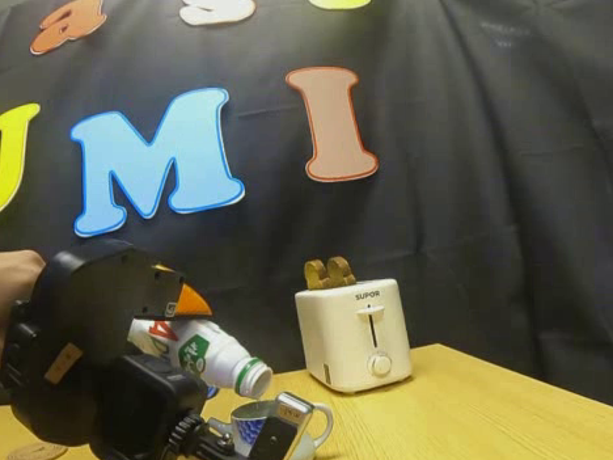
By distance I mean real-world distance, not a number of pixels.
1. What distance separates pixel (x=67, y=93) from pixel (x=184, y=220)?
~0.506 m
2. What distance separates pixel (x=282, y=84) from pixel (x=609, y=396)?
~0.950 m
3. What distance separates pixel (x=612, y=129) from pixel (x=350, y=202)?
~0.539 m
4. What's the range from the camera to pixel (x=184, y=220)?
~0.797 m
